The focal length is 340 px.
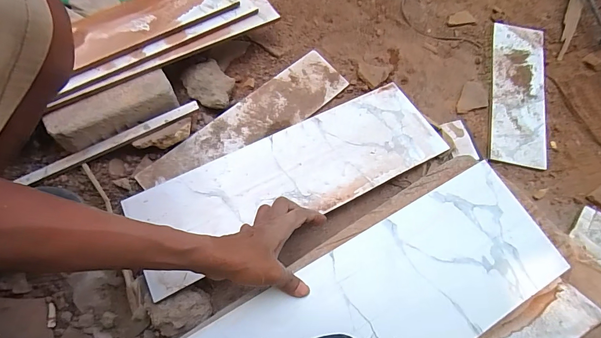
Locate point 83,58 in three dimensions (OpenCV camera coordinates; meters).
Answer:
(-0.315, -0.159, 0.497)

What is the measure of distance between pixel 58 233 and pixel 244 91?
391 mm

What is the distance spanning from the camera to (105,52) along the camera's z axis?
0.509 meters

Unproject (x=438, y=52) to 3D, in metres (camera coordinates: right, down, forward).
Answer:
(0.265, -0.223, 0.661)

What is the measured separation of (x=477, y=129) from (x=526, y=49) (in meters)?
0.200

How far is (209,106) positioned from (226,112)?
1.09 inches

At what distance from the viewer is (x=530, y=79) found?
63.9 centimetres

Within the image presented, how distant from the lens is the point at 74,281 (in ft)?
1.601

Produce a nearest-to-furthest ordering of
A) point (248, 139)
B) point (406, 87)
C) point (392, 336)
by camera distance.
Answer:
point (392, 336), point (248, 139), point (406, 87)

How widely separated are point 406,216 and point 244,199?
23.4 centimetres

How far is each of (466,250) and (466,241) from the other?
0.011 metres

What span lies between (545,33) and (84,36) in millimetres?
818

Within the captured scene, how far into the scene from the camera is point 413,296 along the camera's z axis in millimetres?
408

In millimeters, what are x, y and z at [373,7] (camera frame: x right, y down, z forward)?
(147, -325, 689)

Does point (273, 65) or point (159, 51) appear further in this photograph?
point (273, 65)

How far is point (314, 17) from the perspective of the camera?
0.679 m

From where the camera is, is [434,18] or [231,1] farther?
[434,18]

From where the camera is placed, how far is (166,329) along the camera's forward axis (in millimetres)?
464

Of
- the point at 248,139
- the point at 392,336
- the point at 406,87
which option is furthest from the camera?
the point at 406,87

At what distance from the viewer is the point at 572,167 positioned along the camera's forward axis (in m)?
0.595

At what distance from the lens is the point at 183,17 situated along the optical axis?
54.7 cm

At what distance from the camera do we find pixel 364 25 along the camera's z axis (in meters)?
0.680
